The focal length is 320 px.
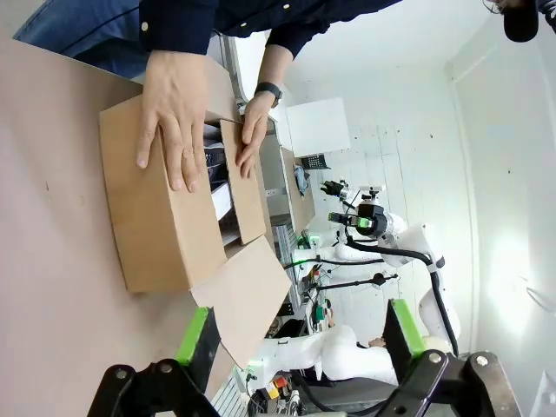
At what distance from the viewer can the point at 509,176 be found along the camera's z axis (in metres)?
2.023

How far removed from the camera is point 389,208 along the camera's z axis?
3.108 meters

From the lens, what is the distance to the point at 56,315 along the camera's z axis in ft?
0.863

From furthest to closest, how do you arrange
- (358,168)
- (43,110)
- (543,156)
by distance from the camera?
(358,168) > (543,156) > (43,110)

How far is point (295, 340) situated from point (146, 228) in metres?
0.752

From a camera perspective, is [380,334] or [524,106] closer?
[524,106]

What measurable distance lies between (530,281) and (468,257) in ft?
3.523

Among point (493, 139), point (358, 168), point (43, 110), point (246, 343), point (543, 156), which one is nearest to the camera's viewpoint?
point (43, 110)

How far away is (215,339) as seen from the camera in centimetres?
12.8

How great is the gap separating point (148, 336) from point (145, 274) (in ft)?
0.346

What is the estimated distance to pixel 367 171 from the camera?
10.211 ft

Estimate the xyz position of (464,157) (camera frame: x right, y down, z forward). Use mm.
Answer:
(1897, -566, 2796)

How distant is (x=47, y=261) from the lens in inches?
10.50

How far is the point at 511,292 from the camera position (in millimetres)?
2171

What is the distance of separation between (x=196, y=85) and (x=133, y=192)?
0.500 ft

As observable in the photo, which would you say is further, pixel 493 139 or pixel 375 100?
pixel 375 100

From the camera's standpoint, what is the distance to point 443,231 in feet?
9.768

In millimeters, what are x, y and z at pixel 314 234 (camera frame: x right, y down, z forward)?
(305, 179, 2588)

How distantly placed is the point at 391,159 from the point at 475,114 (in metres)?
0.982

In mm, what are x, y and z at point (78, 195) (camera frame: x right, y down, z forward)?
(-239, -22, 326)

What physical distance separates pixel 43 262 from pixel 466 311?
148.29 inches

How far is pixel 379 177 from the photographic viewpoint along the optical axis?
3.090 metres

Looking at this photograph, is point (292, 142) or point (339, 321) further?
point (339, 321)
